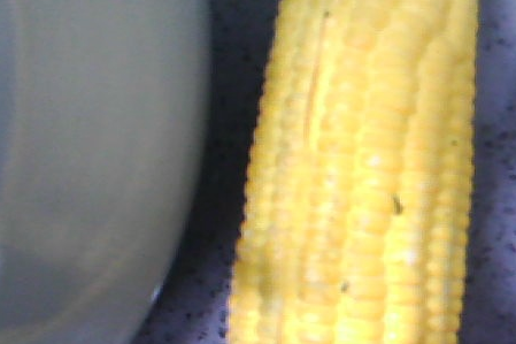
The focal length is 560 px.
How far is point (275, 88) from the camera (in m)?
0.107
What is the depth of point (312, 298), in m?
0.098
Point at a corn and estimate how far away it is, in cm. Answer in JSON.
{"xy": [352, 212], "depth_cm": 9.8}
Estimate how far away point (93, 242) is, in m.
0.100
